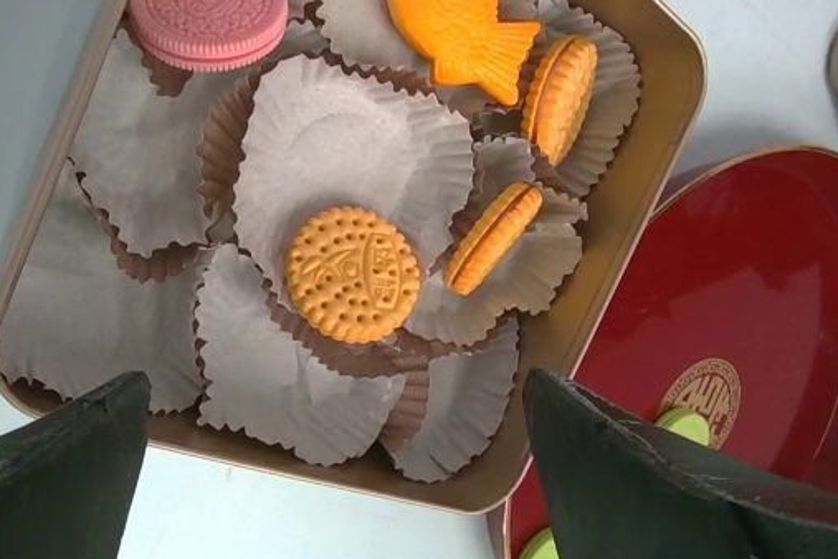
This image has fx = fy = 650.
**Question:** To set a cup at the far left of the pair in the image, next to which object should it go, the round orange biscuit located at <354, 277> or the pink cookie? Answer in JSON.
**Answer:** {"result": "the pink cookie"}

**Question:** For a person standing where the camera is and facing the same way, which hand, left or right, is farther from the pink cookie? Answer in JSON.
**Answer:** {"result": "right"}

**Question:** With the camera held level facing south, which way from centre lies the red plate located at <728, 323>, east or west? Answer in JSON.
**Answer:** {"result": "west"}

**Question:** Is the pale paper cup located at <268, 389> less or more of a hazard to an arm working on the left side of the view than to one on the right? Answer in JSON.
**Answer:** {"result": "more"}

